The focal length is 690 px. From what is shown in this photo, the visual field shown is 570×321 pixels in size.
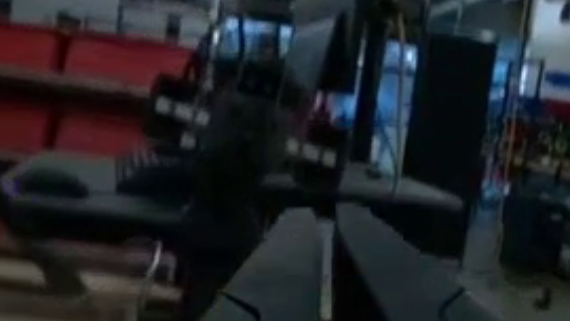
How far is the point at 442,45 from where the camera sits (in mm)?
4111

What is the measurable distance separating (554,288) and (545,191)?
787mm

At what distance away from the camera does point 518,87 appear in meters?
5.61

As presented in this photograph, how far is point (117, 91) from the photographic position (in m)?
2.68

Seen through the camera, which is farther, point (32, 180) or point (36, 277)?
point (32, 180)

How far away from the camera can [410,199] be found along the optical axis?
3.807 ft

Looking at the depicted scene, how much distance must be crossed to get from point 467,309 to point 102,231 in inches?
40.43

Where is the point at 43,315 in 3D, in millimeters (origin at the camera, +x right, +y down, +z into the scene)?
(-269, 172, 754)

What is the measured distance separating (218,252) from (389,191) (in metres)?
0.50

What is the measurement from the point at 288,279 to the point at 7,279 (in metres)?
0.80

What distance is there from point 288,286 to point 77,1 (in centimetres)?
512.9

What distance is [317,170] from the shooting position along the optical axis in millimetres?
631

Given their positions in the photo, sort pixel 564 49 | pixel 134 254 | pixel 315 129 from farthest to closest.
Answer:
pixel 564 49
pixel 134 254
pixel 315 129

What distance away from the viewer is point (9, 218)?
741 mm

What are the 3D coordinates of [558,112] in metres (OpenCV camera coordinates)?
(2.099, -0.375, 5.426)

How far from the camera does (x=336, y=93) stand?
1.20 meters

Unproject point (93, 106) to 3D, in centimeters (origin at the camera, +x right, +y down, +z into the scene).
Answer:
(-77.9, -21.9, 273.1)

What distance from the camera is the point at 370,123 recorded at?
1529 millimetres

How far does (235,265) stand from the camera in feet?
2.53

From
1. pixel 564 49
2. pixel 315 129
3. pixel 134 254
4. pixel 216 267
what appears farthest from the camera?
pixel 564 49

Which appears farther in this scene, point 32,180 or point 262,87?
point 32,180

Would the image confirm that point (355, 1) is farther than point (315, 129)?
Yes

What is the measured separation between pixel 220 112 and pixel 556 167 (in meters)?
5.08
